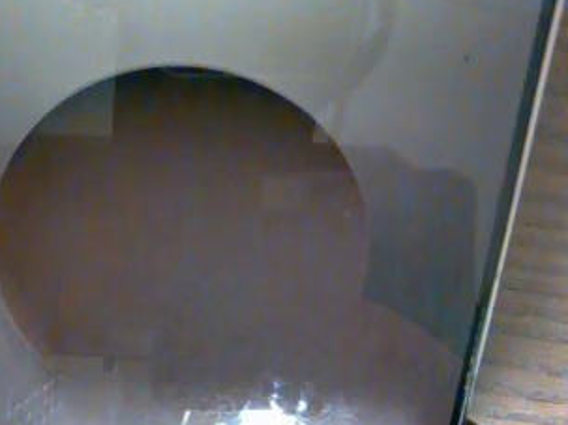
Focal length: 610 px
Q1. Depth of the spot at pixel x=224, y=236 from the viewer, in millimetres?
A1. 79mm

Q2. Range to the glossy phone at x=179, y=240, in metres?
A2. 0.078m

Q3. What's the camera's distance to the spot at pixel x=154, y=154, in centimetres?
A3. 7.4cm

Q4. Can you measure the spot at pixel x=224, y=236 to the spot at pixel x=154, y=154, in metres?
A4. 0.014m

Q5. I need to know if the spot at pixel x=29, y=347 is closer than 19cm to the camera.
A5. Yes

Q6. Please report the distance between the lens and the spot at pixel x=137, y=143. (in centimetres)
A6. 7.3cm

